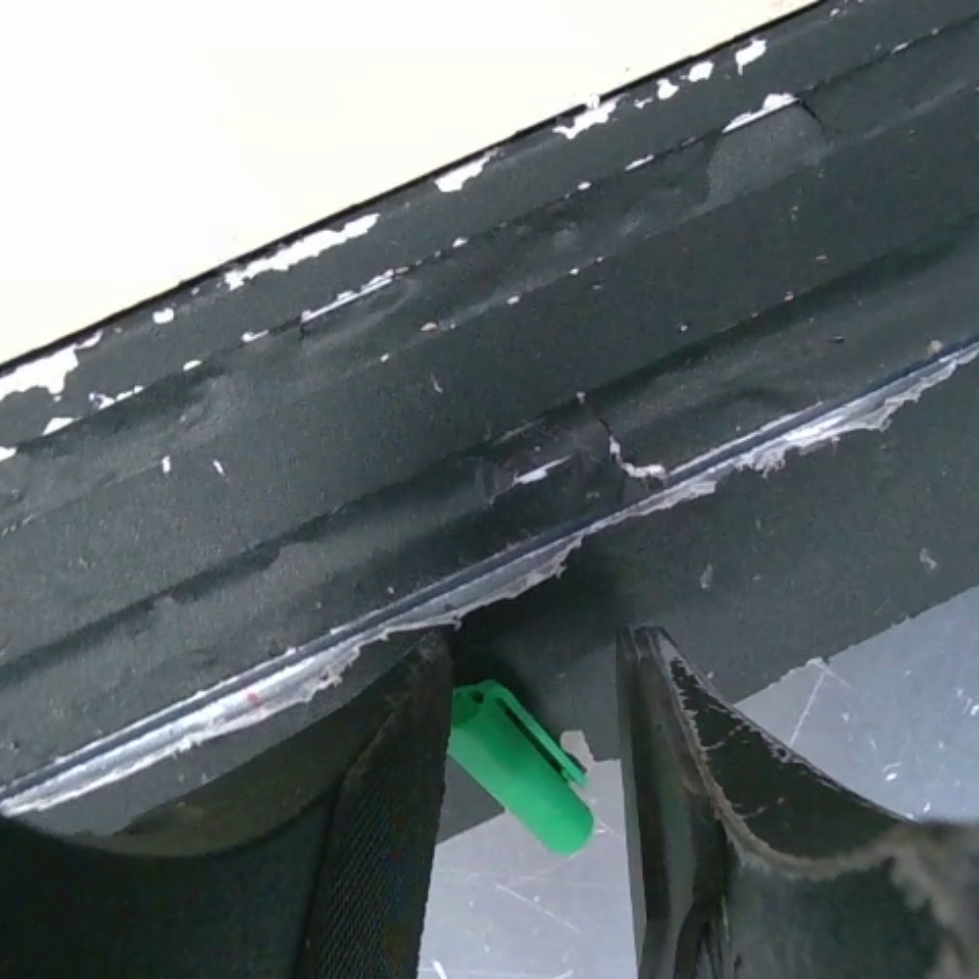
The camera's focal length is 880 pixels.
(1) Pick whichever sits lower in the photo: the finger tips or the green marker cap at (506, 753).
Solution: In the photo, the green marker cap at (506, 753) appears lower than the finger tips.
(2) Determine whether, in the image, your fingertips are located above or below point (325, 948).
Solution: In the image, the fingertips are above point (325, 948).
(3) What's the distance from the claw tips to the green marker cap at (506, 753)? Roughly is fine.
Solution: 1 inch away.
